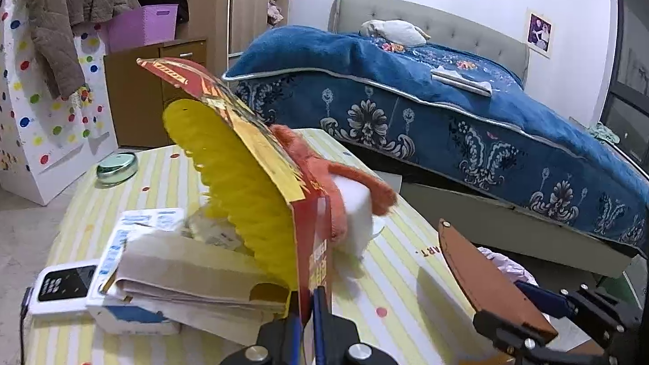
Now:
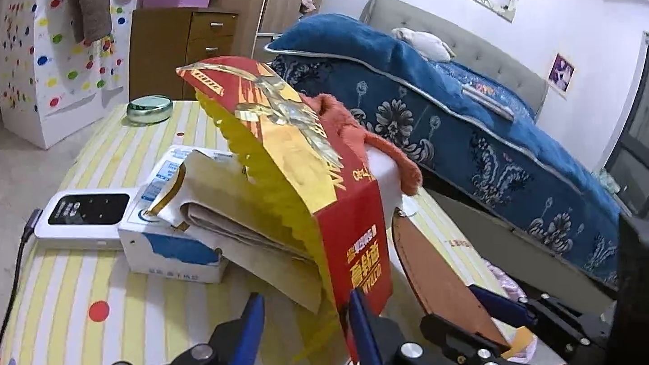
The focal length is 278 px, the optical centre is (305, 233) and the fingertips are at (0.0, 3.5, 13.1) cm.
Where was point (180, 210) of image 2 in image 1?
[118, 287]
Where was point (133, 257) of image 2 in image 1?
[104, 324]
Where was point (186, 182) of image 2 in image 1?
[123, 258]
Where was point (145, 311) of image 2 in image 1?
out of view
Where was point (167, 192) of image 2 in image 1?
[116, 267]
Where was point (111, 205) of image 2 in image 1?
[85, 277]
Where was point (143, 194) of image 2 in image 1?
[102, 268]
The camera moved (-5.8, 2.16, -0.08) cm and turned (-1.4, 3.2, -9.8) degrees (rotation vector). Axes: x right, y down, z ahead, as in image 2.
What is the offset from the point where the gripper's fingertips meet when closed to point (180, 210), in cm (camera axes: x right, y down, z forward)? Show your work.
In image 1: (118, 287)
Lens distortion: too large to triangulate
Depth ~ 13.7 cm
Right of the camera ~ -6.7 cm
Down from the camera ~ -1.2 cm
Offset = (right, down, depth) - fingertips = (-6.7, -1.2, 13.7) - (0.0, 3.5, 13.1) = (-6.7, -4.7, 0.6) cm
Between the fingers? no
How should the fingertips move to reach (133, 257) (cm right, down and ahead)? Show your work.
In image 1: (104, 324)
Lens distortion: too large to triangulate
Depth ~ 15.1 cm
Right of the camera ~ -10.9 cm
Down from the camera ~ 1.5 cm
Offset = (right, down, depth) - fingertips = (-10.9, 1.5, 15.1) - (0.0, 3.5, 13.1) = (-10.9, -2.0, 2.0) cm
Between the fingers? no
